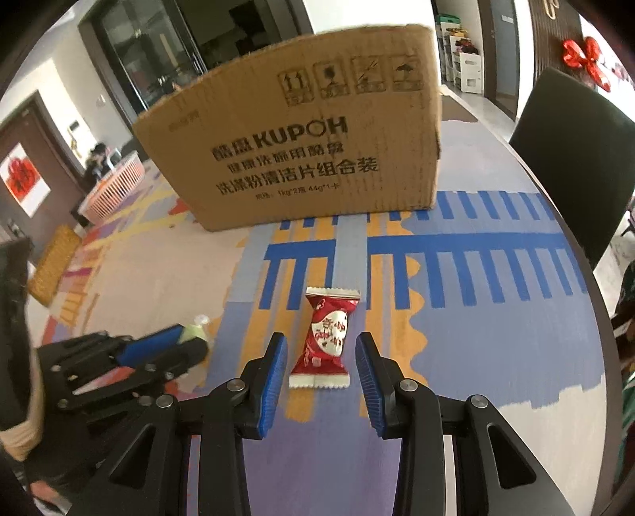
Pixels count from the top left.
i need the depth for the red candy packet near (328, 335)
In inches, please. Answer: 5.4 inches
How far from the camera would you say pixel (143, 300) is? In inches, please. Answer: 8.8 inches
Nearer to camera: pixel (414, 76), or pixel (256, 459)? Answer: pixel (414, 76)
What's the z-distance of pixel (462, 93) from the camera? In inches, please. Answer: 83.8 inches
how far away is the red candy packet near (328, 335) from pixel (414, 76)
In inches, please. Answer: 6.3 inches
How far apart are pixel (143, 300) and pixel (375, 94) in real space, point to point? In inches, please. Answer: 11.5 inches
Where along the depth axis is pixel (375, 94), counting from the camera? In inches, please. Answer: 4.4 inches
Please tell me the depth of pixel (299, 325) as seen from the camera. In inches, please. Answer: 6.5 inches
